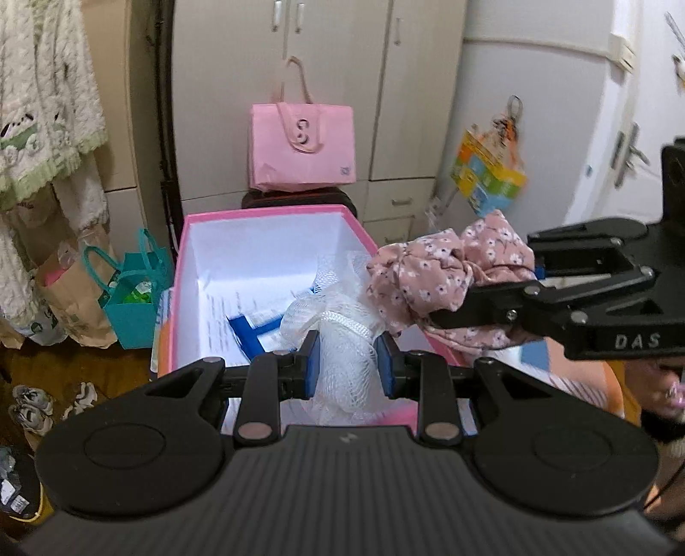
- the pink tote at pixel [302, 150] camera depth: 90.9 cm
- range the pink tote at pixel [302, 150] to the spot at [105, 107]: 70.7 cm
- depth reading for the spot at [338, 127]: 93.1 cm
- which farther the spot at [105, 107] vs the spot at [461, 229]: The spot at [461, 229]
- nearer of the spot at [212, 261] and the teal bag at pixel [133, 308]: The spot at [212, 261]
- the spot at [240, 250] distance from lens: 39.9 cm
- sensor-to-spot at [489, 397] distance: 7.3 cm
